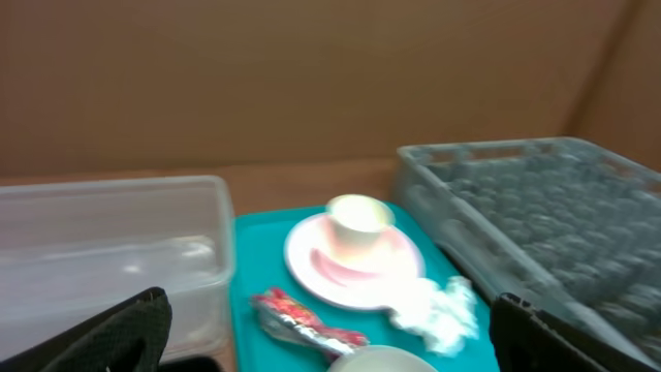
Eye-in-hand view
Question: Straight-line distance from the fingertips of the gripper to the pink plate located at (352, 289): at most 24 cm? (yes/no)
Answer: no

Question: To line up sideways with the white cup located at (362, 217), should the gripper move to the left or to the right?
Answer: right

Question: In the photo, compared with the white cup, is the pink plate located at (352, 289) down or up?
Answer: down

